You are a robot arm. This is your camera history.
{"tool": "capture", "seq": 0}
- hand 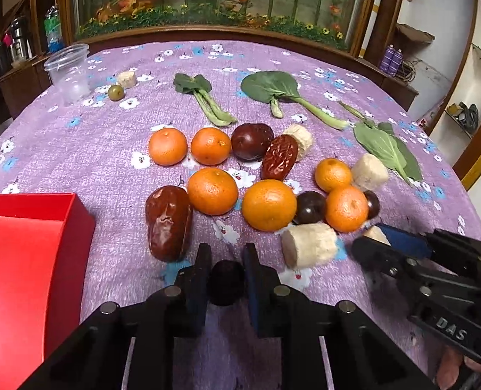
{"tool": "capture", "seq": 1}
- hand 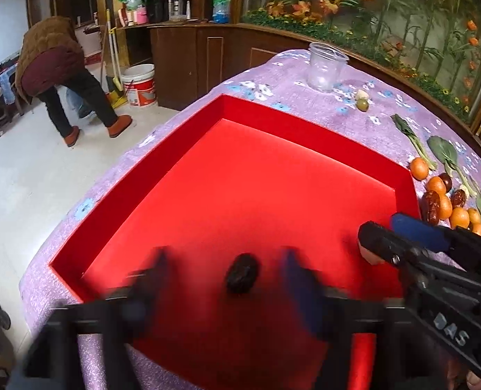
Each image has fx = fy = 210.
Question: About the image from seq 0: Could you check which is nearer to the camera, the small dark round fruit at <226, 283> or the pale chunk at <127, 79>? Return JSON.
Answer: {"answer": "small dark round fruit"}

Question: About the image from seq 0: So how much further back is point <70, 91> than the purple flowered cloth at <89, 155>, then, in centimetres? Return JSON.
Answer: {"answer_cm": 5.0}

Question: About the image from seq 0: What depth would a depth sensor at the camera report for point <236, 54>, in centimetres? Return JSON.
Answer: {"answer_cm": 42.4}

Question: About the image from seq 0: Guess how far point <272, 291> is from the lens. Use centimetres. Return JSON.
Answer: {"answer_cm": 8.0}

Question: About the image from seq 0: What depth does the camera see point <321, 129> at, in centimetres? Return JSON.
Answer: {"answer_cm": 25.1}

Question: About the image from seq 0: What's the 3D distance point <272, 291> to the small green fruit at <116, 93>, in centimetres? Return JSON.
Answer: {"answer_cm": 29.5}

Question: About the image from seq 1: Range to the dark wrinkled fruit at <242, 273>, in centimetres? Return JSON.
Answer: {"answer_cm": 11.7}

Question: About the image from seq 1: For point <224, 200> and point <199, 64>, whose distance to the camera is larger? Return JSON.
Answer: {"answer": "point <199, 64>"}

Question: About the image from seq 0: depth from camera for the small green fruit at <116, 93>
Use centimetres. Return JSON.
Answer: {"answer_cm": 22.9}

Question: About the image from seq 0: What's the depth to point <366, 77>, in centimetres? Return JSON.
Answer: {"answer_cm": 108.4}

